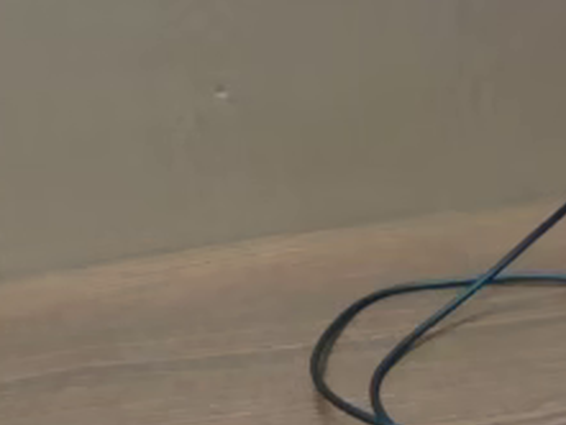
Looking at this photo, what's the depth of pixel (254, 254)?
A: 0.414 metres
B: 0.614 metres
B

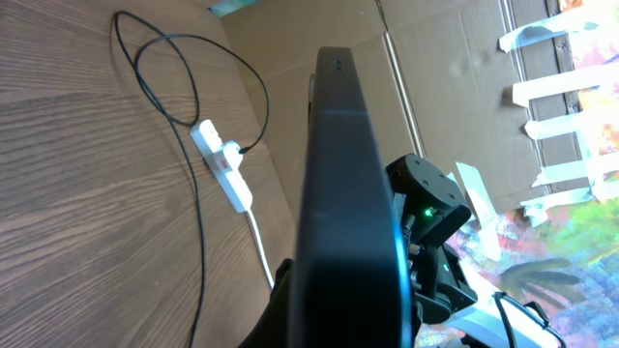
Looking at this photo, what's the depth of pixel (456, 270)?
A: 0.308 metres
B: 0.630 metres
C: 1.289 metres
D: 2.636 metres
A

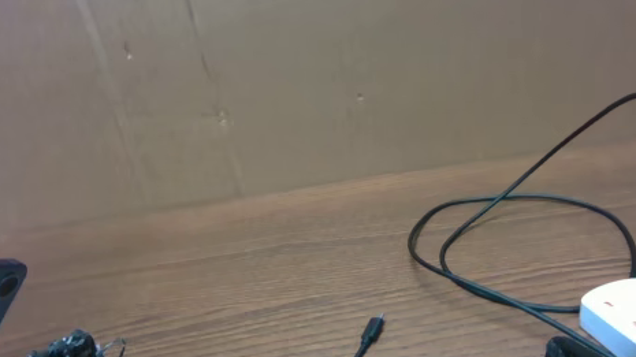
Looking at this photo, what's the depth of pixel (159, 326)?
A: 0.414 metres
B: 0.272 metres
A

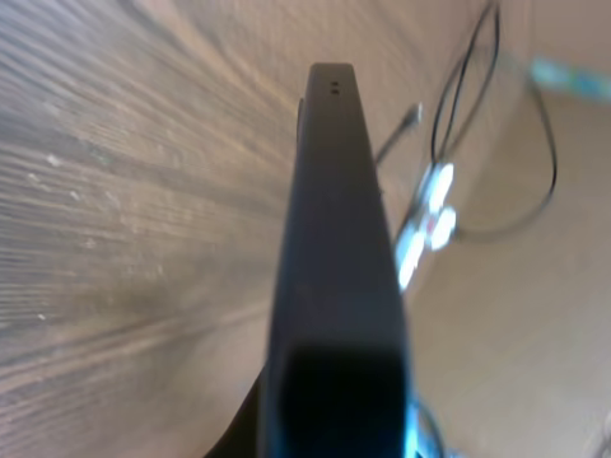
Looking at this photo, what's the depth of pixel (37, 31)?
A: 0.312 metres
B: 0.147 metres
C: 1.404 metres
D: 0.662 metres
B

